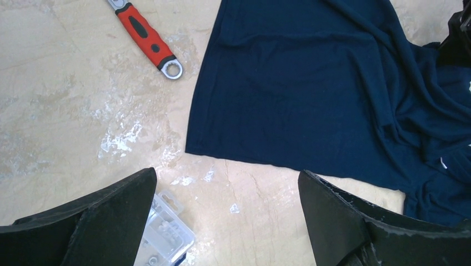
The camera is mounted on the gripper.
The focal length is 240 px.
Prompt: Turn this picture through a full turn: is the orange-red handle then on the right or left of it?
Response: left

Prompt: Suppose a robot drags the orange-red handle a little to the left. Relative to the image, is that away from the centre or toward the centre?
Response: away from the centre

